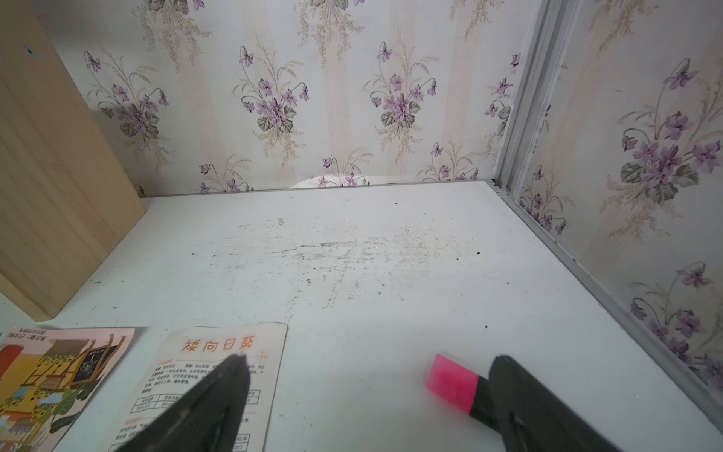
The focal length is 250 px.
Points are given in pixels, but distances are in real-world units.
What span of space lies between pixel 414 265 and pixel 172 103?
467 millimetres

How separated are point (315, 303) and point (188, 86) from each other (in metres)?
0.405

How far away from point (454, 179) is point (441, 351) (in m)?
0.395

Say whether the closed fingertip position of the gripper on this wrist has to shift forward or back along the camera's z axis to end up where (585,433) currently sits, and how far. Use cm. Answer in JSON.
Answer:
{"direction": "back", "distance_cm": 3.5}

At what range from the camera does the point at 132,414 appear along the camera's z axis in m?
0.186

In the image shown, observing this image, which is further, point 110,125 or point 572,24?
point 110,125

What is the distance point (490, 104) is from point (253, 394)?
1.747 feet

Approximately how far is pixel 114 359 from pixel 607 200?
56.0cm

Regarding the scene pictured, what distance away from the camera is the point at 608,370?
202mm

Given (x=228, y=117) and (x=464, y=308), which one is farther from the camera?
(x=228, y=117)

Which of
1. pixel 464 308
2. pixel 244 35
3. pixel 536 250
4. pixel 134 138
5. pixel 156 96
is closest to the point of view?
pixel 464 308

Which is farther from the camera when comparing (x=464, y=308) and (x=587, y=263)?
(x=587, y=263)

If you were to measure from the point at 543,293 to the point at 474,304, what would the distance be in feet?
0.251

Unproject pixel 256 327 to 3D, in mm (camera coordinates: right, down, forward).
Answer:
(-102, 91, 241)

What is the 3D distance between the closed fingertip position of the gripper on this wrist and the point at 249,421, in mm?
143

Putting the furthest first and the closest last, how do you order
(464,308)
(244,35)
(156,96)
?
1. (156,96)
2. (244,35)
3. (464,308)

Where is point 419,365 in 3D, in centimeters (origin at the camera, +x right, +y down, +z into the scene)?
(4.6, 10.9, 20.9)

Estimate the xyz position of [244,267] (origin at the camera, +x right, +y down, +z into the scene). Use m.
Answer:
(-0.144, 0.049, 0.306)

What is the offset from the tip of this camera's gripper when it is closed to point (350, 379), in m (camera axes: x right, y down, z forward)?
(-0.011, 0.065, 0.107)

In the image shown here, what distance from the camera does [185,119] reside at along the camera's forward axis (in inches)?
17.27

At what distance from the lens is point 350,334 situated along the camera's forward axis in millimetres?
233

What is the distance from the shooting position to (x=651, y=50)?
0.276 metres

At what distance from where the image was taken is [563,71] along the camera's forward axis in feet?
1.255

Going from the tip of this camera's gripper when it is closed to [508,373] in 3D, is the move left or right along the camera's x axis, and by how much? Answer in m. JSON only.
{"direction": "right", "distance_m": 0.047}

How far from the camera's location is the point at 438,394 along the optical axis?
0.626 feet

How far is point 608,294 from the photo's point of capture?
1.075ft

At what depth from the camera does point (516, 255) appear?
31.1 centimetres
